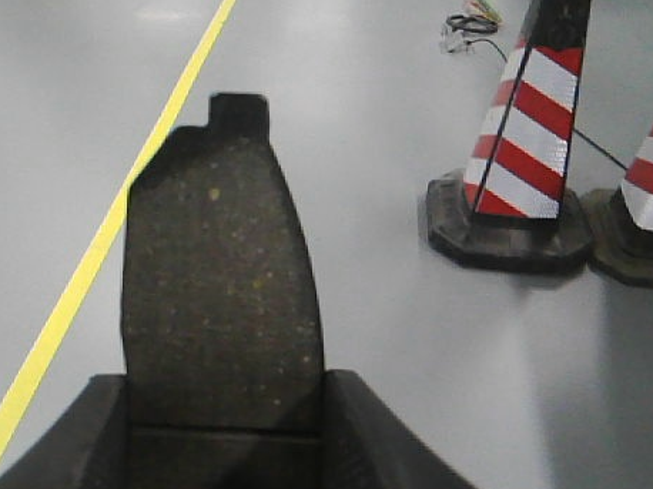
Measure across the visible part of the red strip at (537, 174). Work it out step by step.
True size ≈ 17.3 cm
Edges: (499, 149), (562, 191)
Apparent size = √((562 - 499)² + (191 - 149)²) = 76 px
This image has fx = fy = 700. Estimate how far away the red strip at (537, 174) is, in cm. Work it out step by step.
Distance = focal length · true size / apparent size = 700 · 17.3 / 76 = 159.3 cm
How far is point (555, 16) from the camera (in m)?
1.417
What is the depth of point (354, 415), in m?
0.109
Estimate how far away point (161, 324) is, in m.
0.123
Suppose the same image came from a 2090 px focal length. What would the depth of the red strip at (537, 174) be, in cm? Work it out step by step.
Distance = focal length · true size / apparent size = 2090 · 17.3 / 76 = 475.8 cm
